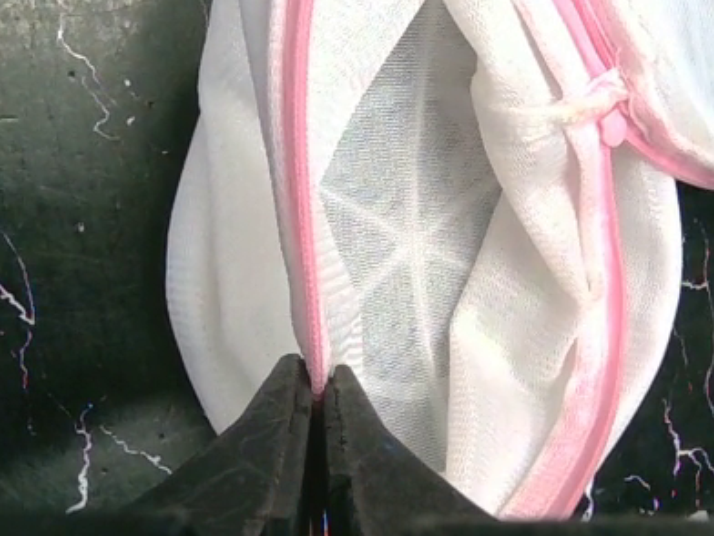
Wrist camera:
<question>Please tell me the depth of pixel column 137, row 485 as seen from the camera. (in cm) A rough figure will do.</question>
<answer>21 cm</answer>
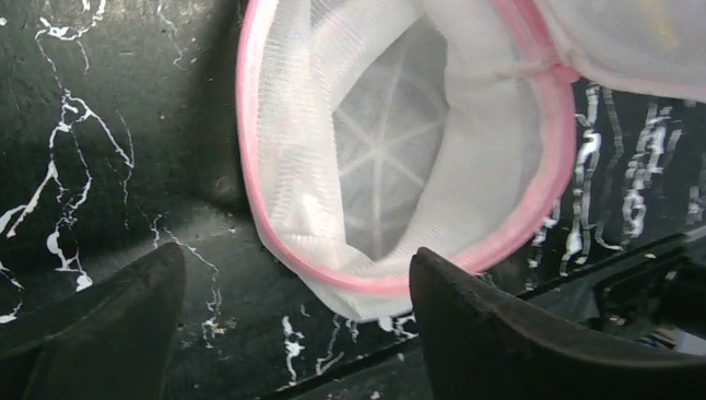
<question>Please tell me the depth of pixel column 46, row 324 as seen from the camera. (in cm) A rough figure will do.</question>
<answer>8 cm</answer>
